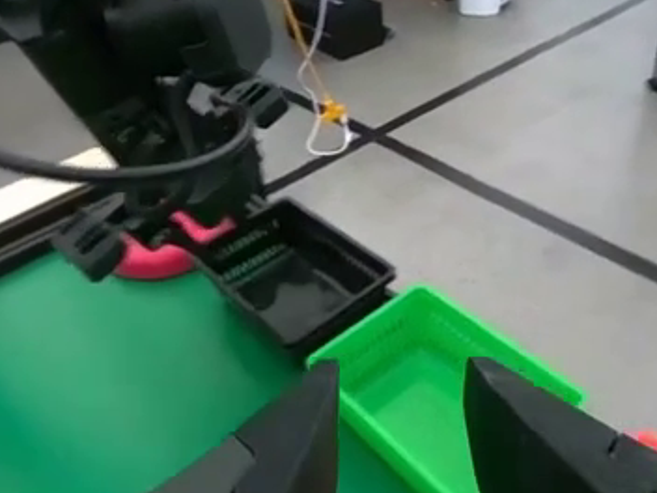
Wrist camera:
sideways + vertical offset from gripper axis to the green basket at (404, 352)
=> right 3.7 cm; down 16.6 cm
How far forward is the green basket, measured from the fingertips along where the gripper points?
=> 33.3 cm
